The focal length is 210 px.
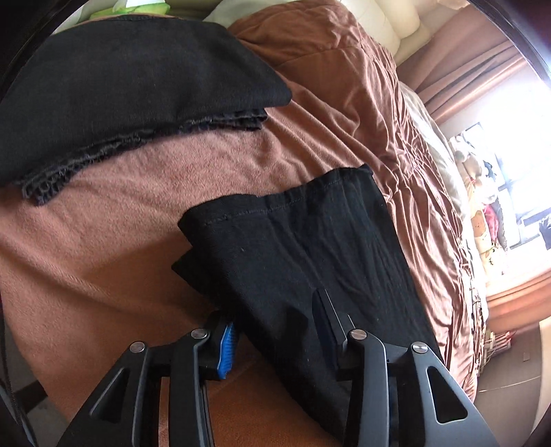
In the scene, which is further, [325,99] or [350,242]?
[325,99]

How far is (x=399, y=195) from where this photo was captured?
0.36 metres

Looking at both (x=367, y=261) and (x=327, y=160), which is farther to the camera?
(x=327, y=160)

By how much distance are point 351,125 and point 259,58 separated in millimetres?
188

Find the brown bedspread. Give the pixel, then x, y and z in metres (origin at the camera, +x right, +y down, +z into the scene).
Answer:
(145, 193), at (-0.087, -0.029, 0.118)

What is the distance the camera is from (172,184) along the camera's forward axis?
134 millimetres

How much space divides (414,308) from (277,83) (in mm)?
337

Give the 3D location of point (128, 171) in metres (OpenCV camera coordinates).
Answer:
(-0.106, -0.047, 0.117)

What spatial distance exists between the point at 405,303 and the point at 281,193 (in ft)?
0.72

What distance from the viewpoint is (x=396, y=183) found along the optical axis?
1.182 ft

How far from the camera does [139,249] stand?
10.7 centimetres

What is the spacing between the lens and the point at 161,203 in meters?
0.12

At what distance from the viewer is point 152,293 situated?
0.337 feet

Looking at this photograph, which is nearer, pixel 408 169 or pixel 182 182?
pixel 182 182

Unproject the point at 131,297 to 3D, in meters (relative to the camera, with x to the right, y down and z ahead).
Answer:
(-0.081, 0.033, 0.093)

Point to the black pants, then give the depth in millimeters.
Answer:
(310, 248), 171 millimeters

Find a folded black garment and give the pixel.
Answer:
(121, 86)

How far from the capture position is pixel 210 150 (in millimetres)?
165

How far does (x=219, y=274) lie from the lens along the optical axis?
101 millimetres

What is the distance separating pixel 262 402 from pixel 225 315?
78 mm
